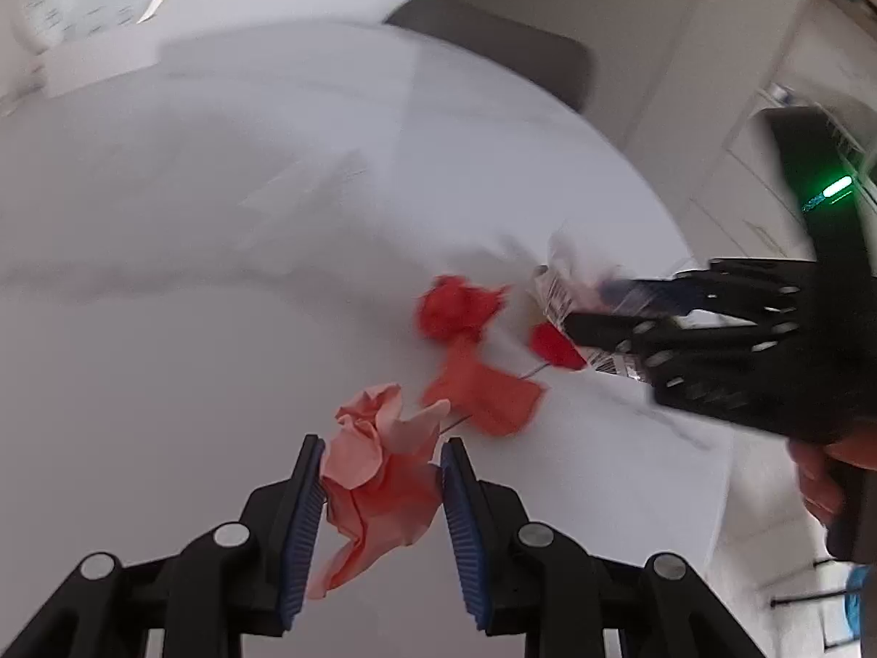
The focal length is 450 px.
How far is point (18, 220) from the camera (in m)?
0.33
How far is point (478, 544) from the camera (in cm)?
7.2
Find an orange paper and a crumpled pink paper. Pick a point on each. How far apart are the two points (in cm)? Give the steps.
Orange paper: pixel (484, 394), depth: about 28.7 cm
Crumpled pink paper: pixel (382, 478), depth: about 10.1 cm
Difference in the image plane: about 6.7 cm
Depth difference = 28.7 - 10.1 = 18.6 cm
Straight-line distance = sqrt(difference in the image plane^2 + depth difference^2) = sqrt(6.7^2 + 18.6^2) = 19.8 cm
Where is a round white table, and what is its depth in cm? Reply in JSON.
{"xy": [99, 325], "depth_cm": 29.0}
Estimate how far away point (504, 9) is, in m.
1.78
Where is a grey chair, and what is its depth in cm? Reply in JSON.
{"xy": [499, 46], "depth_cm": 76.9}
